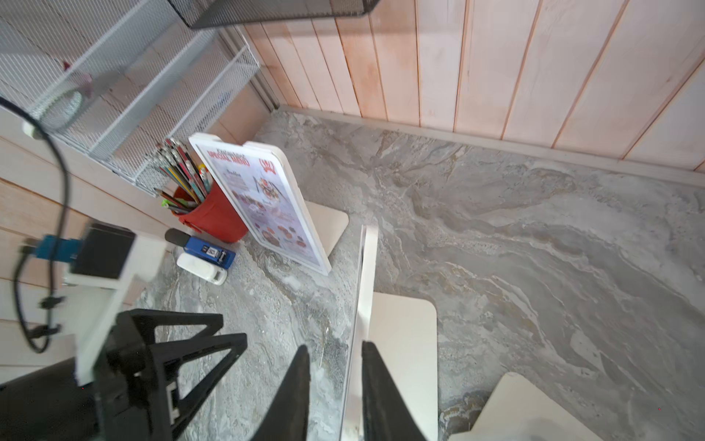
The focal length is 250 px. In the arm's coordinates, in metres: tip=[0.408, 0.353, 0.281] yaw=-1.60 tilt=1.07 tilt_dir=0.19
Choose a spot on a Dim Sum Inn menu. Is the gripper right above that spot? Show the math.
Dim Sum Inn menu: pixel (250, 170)
Spot straight below the gripper: (420, 377)
Offset right in the picture ≈ -0.146 m
Offset up in the picture ≈ 0.193 m
Picture right, in the arm's axes = (cos(yaw), sin(yaw)) = (cos(-1.60), sin(-1.60)) = (-0.029, -1.000)
Picture up, in the arm's axes = (-sin(yaw), cos(yaw)) = (1.000, -0.029)
Move = offset right × picture right + offset up × picture up = -0.146 × (-0.029, -1.000) + 0.193 × (1.000, -0.029) = (0.197, 0.140) m
New position = tip + move = (0.408, 0.353) + (0.197, 0.140) = (0.605, 0.493) m
Length of the move = √(0.197² + 0.140²) = 0.242 m
Lined up (within 0.02 m)? 0.242 ≥ 0.02, so no
